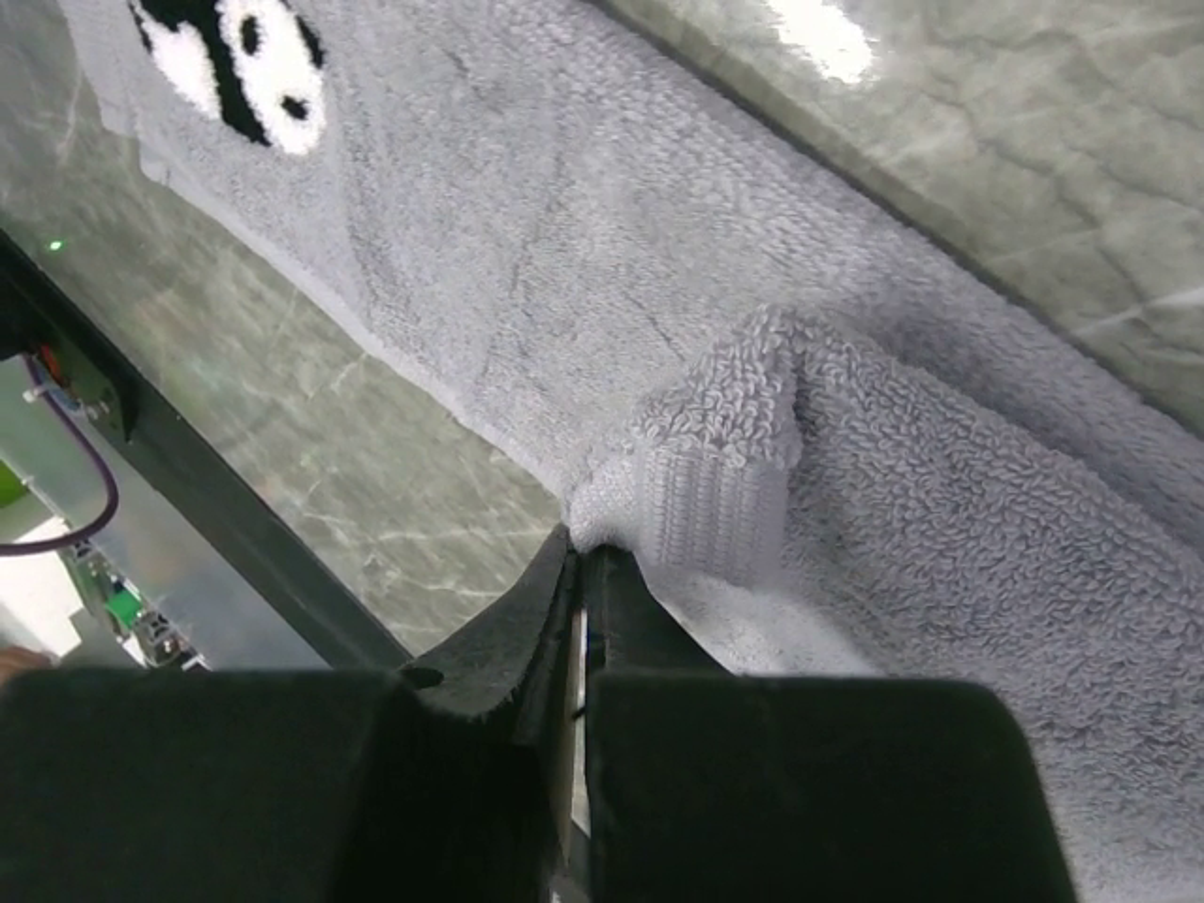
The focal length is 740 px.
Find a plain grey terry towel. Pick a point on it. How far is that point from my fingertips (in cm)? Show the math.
Where the fingertips would meet: at (590, 539), depth ≈ 14.9 cm
Plain grey terry towel: at (888, 480), depth ≈ 12.7 cm
Ahead = object depth − fingertip depth = 12.7 − 14.9 = -2.2 cm
Right of the fingertips ≈ 5.2 cm
Down from the fingertips ≈ -1.3 cm
Distance = √(ahead² + right² + down²) = √((-2.2)² + 5.2² + (-1.3)²) = 5.8 cm
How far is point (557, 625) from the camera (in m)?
0.095
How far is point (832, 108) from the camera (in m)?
0.118
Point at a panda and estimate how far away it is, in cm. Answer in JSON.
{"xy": [245, 61], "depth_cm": 18.1}
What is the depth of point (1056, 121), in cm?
10.2
